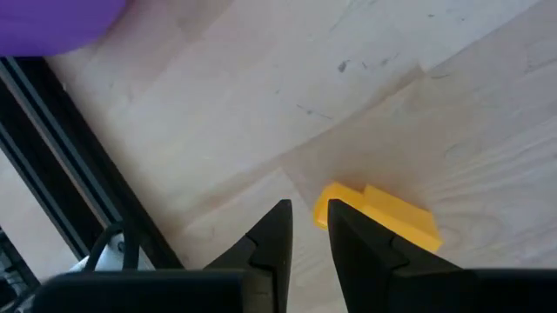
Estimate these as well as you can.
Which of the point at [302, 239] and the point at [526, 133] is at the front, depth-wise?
The point at [526, 133].
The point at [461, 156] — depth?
About 5.6 in.
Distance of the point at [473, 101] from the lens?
About 5.3 in.
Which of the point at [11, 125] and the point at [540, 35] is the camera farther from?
The point at [11, 125].
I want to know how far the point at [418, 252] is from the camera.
About 2.5 in.
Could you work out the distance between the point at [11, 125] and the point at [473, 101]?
About 13.3 in.
